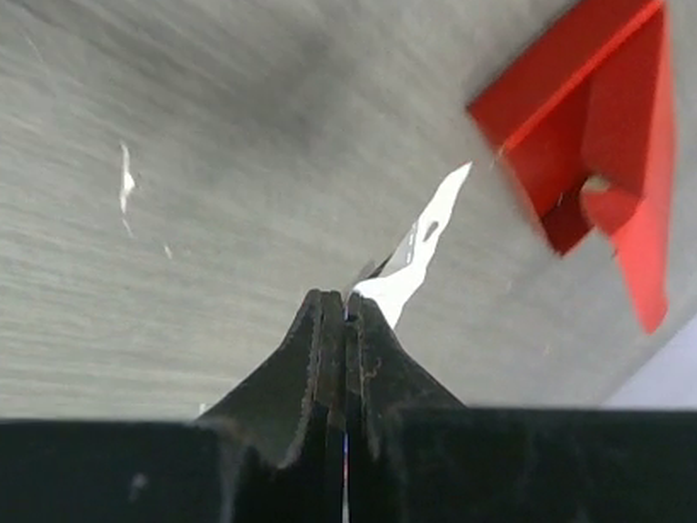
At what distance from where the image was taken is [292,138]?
21.7 cm

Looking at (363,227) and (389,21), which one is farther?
(363,227)

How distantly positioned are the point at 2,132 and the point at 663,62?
0.734 feet

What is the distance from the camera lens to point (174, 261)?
227mm

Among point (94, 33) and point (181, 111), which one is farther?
point (181, 111)

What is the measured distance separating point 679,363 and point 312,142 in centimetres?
76.8

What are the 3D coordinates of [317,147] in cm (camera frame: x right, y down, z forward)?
(-1.0, -3.9, 22.7)

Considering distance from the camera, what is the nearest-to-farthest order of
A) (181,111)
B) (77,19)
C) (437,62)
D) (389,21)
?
(77,19), (181,111), (389,21), (437,62)

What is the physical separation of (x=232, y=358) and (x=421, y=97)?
0.13 metres

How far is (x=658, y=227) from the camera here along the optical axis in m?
0.26

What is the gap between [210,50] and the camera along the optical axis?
0.18 meters

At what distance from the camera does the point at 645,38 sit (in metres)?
0.24

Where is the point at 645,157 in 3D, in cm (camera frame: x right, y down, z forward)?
(10.3, -3.6, 22.8)

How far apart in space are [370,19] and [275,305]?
4.99 inches

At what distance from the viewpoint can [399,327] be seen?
0.36m

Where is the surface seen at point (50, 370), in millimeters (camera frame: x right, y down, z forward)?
(-101, 37, 229)

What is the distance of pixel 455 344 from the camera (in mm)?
421

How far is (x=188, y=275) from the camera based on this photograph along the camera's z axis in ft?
0.77

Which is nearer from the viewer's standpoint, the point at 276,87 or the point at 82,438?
the point at 82,438

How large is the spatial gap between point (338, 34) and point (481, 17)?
6.1 centimetres

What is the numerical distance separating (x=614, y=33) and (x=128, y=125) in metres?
0.17

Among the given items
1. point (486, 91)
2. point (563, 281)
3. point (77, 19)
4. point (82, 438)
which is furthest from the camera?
point (563, 281)

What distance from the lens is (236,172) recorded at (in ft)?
0.70
